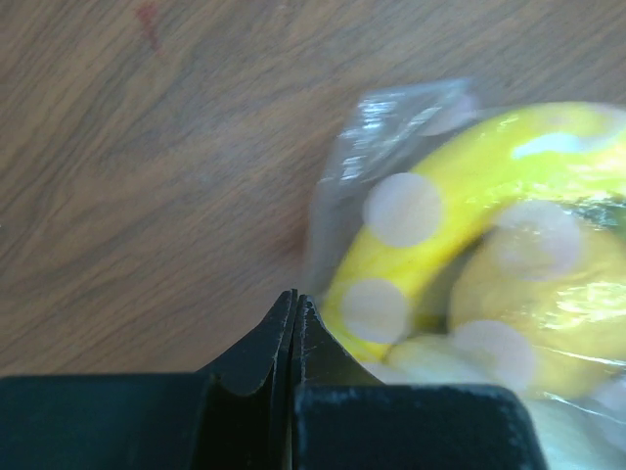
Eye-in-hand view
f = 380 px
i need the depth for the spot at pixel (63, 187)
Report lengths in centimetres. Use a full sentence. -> The estimated depth of the spot at pixel (63, 187) from the camera is 19.4cm.
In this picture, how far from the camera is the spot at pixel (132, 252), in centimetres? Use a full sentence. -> The distance between the camera and the spot at pixel (132, 252) comes out to 20.3cm.
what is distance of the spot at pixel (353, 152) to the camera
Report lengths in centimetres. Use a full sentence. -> From where the picture was taken, the spot at pixel (353, 152) is about 18.5cm away.
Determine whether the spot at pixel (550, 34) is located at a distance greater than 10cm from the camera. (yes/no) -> Yes
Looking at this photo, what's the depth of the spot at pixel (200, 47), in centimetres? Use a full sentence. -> The depth of the spot at pixel (200, 47) is 17.5cm.
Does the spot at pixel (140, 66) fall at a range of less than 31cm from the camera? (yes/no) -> Yes
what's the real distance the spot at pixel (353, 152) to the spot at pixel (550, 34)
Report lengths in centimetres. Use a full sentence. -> As the crow flies, the spot at pixel (353, 152) to the spot at pixel (550, 34) is 10.1cm.
